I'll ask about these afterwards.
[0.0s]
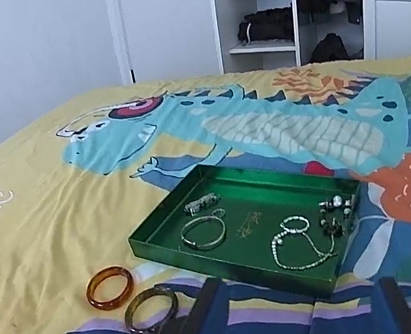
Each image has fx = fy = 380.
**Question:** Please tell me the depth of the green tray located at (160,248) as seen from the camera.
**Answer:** 1.7 ft

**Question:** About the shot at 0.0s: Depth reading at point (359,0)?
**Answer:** 4.6 ft

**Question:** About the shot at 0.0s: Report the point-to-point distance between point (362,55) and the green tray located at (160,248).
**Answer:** 5.5 ft

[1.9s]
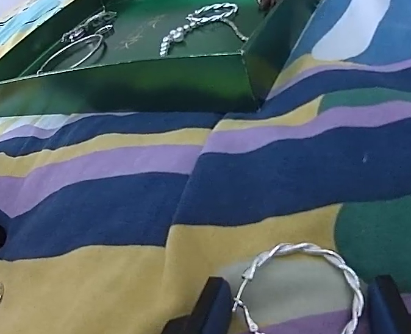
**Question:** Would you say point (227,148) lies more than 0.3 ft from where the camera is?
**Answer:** Yep

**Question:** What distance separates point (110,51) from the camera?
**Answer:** 1.0 ft

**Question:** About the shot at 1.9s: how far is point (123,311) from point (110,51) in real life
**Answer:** 0.8 ft

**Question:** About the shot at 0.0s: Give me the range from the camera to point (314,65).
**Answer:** 4.2 ft

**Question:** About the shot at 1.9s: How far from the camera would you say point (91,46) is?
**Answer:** 1.1 ft

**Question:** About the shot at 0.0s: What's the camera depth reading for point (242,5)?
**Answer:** 6.3 ft

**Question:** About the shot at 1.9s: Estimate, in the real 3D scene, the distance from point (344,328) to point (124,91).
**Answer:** 0.6 ft

